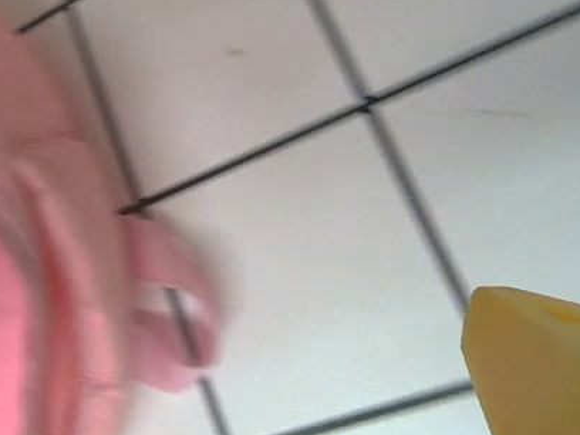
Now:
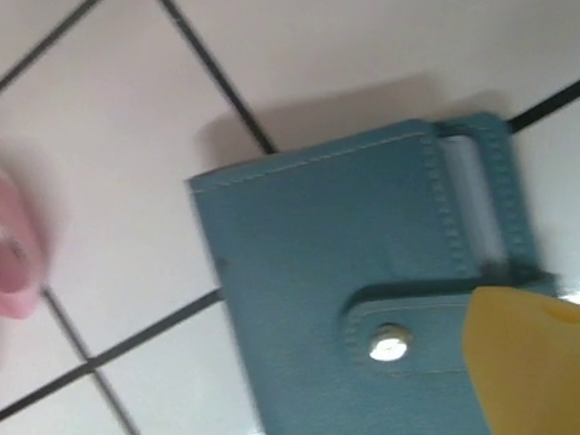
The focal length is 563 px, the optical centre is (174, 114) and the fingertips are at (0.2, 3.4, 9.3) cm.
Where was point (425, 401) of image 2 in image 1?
out of view
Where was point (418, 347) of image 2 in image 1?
out of view
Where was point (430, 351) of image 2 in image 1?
out of view
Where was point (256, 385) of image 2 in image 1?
out of view
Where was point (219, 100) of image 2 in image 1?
[417, 241]
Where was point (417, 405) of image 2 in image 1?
out of view
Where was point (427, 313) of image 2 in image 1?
out of view
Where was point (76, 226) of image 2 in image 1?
[248, 317]
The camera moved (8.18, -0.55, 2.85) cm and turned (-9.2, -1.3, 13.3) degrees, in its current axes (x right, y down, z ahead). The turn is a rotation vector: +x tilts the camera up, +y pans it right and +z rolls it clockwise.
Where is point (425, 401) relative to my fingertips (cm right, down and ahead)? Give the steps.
In image 1: out of view, so can't triangulate
Depth by eye ≈ 14.1 cm
Right of the camera ≈ 6.4 cm
Down from the camera ≈ 7.3 cm
Offset = (right, down, depth) - fingertips = (6.4, 7.3, 14.1) - (0.2, 3.4, 9.3) = (6.2, 3.9, 4.8) cm
Between the fingers? no
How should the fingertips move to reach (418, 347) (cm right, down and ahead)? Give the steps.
In image 1: out of view, so can't triangulate
Depth by eye ≈ 13.9 cm
Right of the camera = (x - centre x) · depth / focal length = (418 - 174) · 13.9 / 563 = 6.0 cm
Down from the camera = (y - centre y) · depth / focal length = (347 - 114) · 13.9 / 563 = 5.8 cm
Offset = (right, down, depth) - fingertips = (6.0, 5.8, 13.9) - (0.2, 3.4, 9.3) = (5.8, 2.4, 4.6) cm
Between the fingers? no
